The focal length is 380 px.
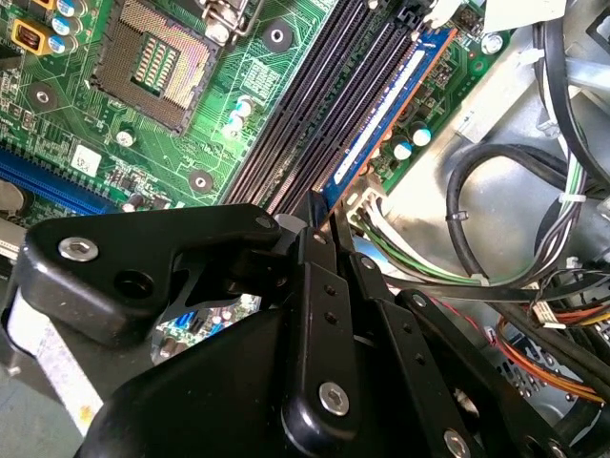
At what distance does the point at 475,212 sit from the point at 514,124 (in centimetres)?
4.8

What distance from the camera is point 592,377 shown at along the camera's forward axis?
15.0cm

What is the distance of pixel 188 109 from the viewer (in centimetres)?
16.4

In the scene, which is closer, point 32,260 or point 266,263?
point 32,260

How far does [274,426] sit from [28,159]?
0.186 meters

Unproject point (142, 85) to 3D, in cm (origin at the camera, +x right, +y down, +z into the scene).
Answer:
(-6.9, -6.1, 16.1)

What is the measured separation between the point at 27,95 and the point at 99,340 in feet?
0.499

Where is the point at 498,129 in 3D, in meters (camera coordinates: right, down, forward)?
(0.094, -0.048, 0.181)

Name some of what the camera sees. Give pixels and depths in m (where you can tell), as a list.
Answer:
- blue ram [386, 109]: 0.144 m
- cables [456, 196]

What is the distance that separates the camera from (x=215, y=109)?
0.543ft

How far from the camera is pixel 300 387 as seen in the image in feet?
0.202

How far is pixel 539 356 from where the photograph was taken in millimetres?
240

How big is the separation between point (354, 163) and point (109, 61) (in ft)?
0.361

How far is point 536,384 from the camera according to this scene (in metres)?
0.231

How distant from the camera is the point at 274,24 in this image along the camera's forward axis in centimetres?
14.8

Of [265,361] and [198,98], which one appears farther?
[198,98]

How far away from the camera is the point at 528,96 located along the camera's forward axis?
17.4 cm

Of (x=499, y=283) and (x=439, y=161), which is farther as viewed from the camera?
(x=439, y=161)
